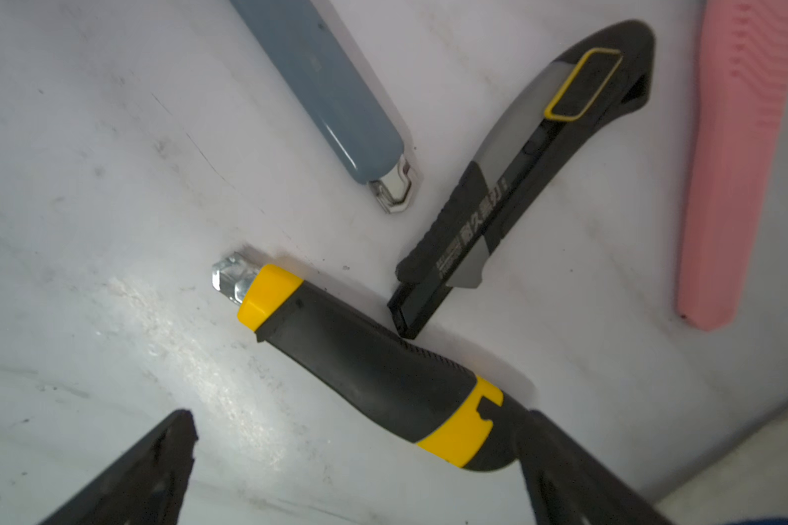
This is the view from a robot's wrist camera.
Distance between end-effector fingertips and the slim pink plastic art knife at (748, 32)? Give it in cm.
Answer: 22.5
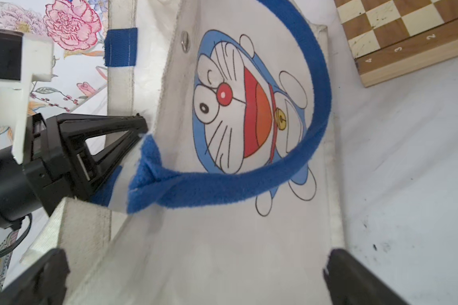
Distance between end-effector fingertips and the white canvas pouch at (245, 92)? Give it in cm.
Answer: 12.3
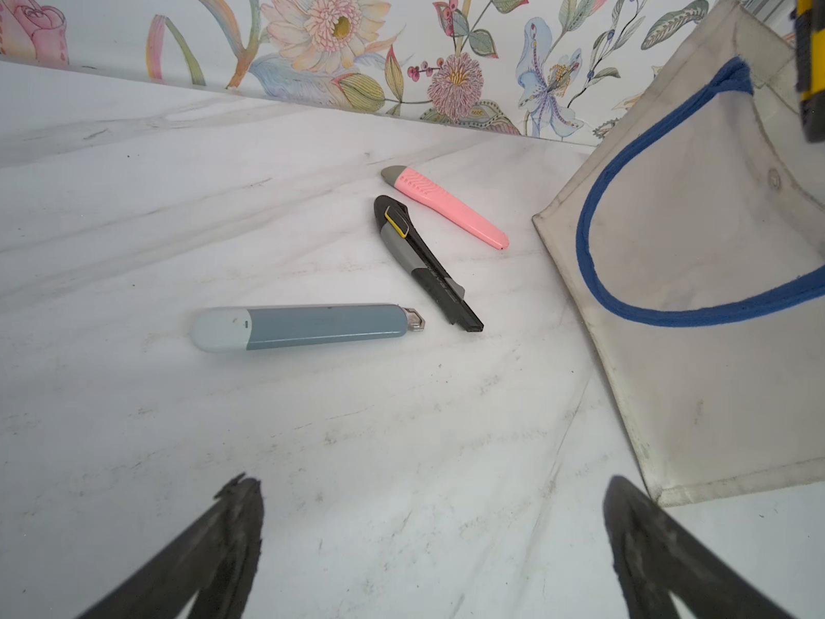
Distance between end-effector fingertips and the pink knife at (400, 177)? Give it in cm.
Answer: 33.4
